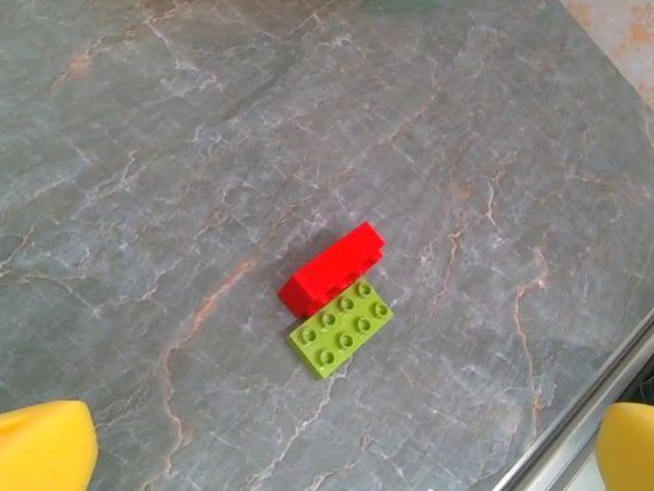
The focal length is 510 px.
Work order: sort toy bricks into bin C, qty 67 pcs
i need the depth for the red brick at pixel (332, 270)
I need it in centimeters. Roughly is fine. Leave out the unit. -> 29
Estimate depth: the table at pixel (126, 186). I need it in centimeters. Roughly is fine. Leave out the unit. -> 30
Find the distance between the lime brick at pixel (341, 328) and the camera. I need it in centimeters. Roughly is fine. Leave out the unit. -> 30
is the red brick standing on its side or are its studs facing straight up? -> on its side
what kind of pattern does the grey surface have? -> It has a marble-like pattern with white and rusty-orange veins.
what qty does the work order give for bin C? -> 67 pcs
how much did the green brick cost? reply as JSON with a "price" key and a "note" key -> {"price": null, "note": "can't tell the price from the photo"}
